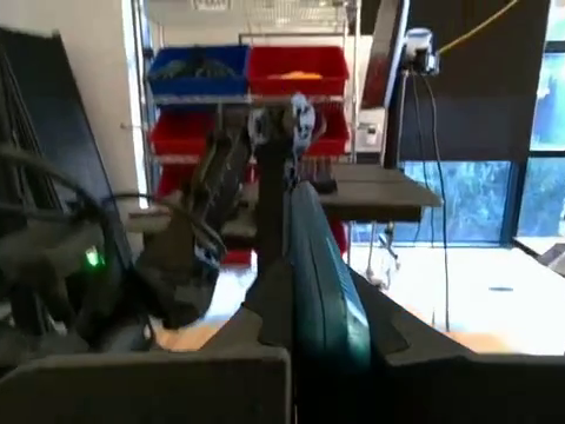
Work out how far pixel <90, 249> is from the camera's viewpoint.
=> 0.26 m
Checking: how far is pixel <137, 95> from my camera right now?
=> 2.86 m
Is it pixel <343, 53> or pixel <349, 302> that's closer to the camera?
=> Pixel <349, 302>
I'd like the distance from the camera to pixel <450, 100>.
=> 3.21 m
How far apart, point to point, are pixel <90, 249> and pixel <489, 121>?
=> 3.62 m
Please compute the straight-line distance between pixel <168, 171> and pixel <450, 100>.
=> 2.37 m
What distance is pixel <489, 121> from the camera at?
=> 3.24 m
